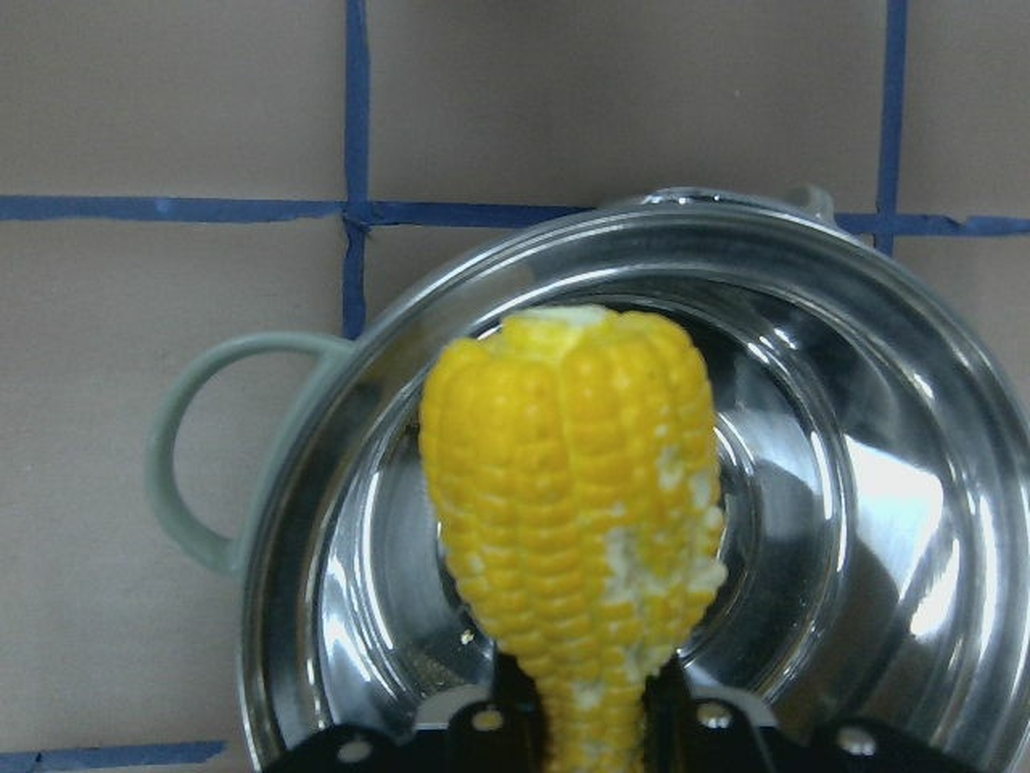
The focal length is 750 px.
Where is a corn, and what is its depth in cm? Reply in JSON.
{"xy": [572, 501], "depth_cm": 11.9}
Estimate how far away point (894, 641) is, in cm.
27.7
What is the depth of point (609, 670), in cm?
12.8
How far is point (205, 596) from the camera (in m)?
0.340
